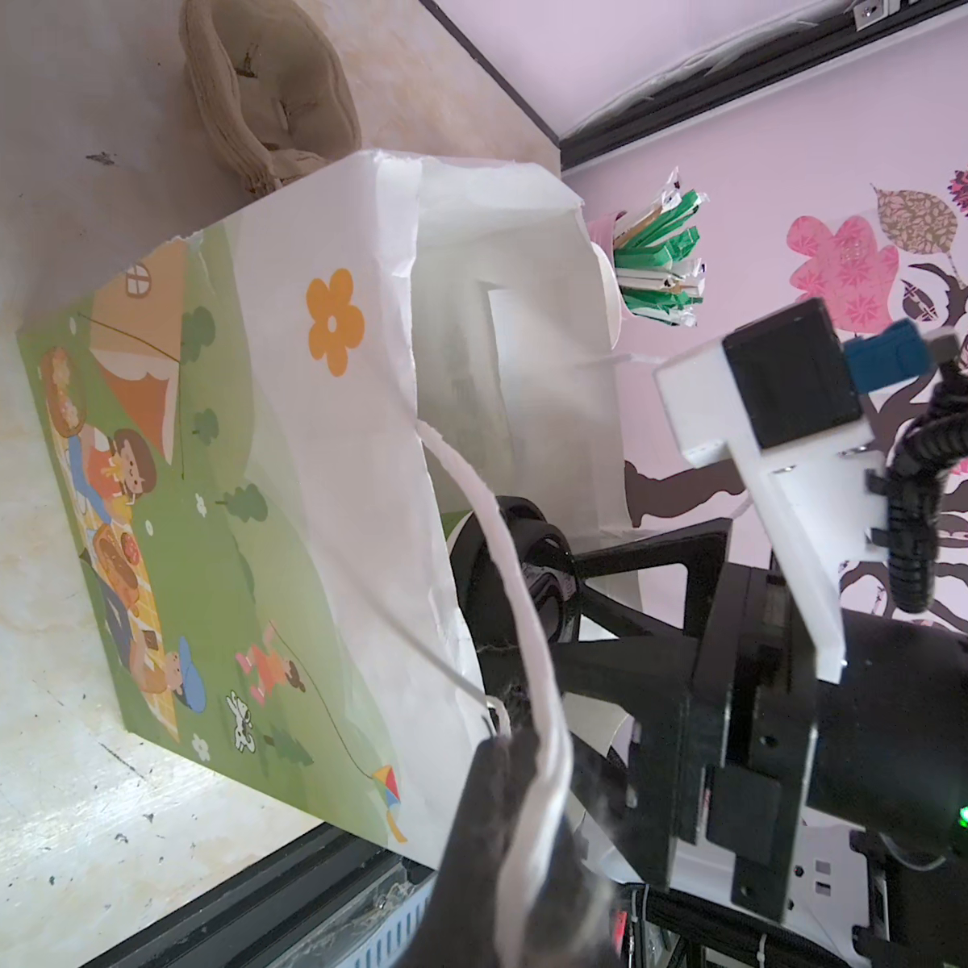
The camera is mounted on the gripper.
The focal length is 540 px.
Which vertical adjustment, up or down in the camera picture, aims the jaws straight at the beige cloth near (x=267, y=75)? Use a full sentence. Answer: To aim directly at the beige cloth near (x=267, y=75), the end effector must shift, in its own camera frame, up.
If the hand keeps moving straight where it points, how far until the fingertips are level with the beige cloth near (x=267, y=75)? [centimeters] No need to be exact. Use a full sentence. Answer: The remaining forward travel before the fingers are even with the beige cloth near (x=267, y=75) is 38 centimeters.
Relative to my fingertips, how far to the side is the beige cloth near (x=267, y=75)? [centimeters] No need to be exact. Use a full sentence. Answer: In the left-right direction, the beige cloth near (x=267, y=75) is displaced from the claw by 16 centimeters to the left.
